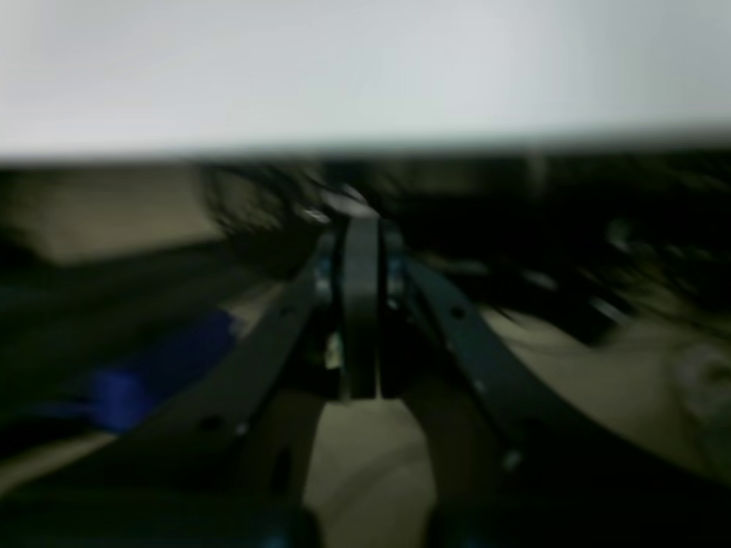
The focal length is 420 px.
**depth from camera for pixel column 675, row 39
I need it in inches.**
3.9

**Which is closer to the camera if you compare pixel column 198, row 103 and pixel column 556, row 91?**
pixel column 556, row 91

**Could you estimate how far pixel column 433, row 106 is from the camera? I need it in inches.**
4.5

